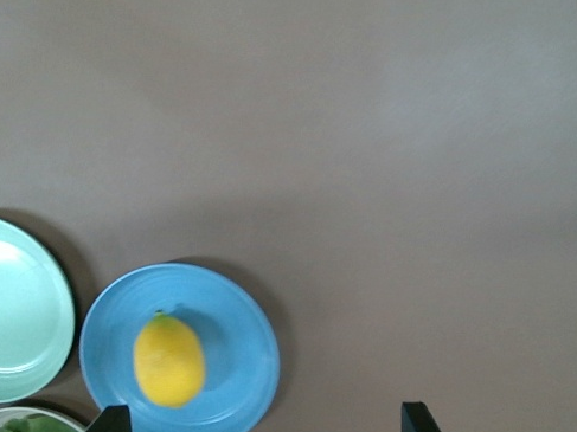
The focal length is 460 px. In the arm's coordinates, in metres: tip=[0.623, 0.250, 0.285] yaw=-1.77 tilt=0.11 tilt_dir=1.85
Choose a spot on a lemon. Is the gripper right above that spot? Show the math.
Lemon: pixel (168, 360)
Spot straight below the gripper: (312, 256)
Offset right in the image: about -0.128 m
Offset up in the image: about -0.085 m
Image right, in the arm's axes = (cos(yaw), sin(yaw)) = (cos(-1.77), sin(-1.77)) = (-0.198, -0.980)
Image up, in the arm's axes = (-sin(yaw), cos(yaw)) = (0.980, -0.198)
Move = offset right * image right + offset up * image up = -0.128 * (-0.198, -0.980) + (-0.085) * (0.980, -0.198) = (-0.058, 0.142) m
Goal = tip + move = (0.623, 0.250) + (-0.058, 0.142) = (0.565, 0.392) m
Distance to move = sqrt((-0.058)^2 + 0.142^2) = 0.153 m
Lined up (within 0.02 m)? 0.153 >= 0.02, so no
